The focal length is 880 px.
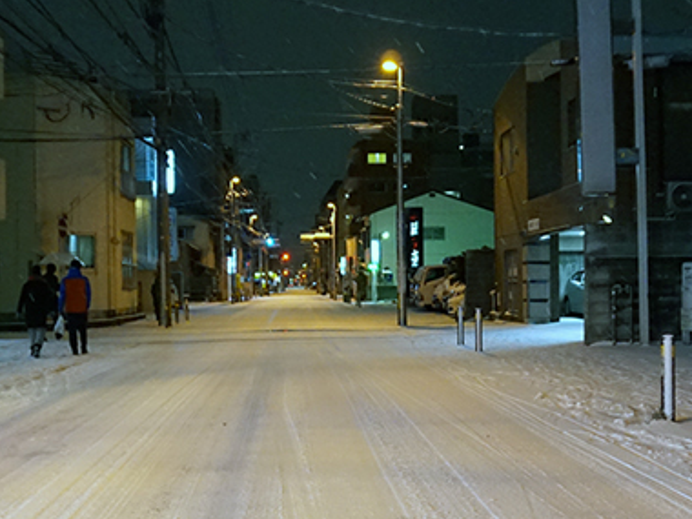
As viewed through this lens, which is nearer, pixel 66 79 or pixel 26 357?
pixel 26 357

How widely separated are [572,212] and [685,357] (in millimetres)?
7174

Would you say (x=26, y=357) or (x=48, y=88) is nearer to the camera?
(x=26, y=357)

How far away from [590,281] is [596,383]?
7.35m

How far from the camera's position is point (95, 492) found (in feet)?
20.7

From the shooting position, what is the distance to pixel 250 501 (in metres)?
6.10

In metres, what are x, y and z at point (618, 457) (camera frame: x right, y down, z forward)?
(2.33, 1.70, 7.59)

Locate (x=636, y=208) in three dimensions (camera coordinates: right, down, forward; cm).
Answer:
(623, -108, 1940)

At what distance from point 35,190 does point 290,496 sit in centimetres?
2632

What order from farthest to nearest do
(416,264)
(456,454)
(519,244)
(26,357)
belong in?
1. (416,264)
2. (519,244)
3. (26,357)
4. (456,454)

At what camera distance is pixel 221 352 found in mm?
19220

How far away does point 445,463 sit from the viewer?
24.2 ft

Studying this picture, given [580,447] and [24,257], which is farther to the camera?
[24,257]

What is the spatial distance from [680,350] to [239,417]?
35.0 feet

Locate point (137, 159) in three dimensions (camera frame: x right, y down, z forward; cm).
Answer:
(-948, -453, 4010)

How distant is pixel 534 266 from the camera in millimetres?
27907

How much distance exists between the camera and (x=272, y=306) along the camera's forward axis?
2194 inches

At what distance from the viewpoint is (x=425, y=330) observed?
87.7 ft

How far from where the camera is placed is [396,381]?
44.0ft

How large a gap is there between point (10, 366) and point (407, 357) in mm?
7493

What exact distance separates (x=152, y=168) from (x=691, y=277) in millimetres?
27628

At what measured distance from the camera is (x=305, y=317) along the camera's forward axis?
120ft

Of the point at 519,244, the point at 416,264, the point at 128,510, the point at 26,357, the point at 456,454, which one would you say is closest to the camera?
the point at 128,510
